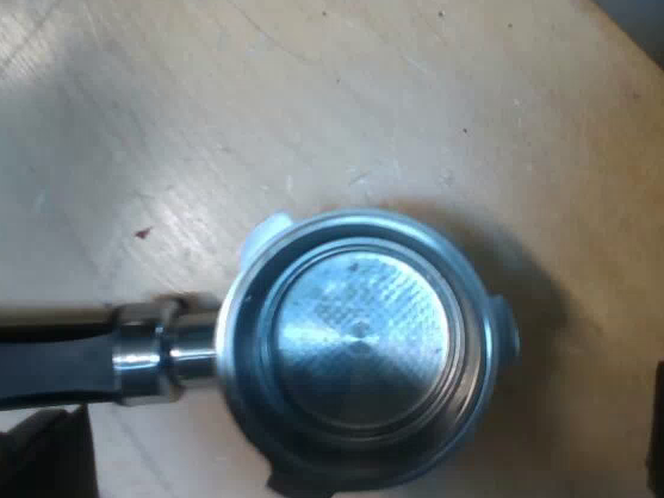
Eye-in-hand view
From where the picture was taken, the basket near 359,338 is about 6.5 inches away.
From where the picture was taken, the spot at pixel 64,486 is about 3.8 inches away.
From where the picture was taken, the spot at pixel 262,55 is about 7.6 inches away.
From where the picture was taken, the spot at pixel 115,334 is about 7.0 inches away.
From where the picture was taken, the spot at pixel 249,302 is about 6.2 inches away.
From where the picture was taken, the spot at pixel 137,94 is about 7.8 inches away.
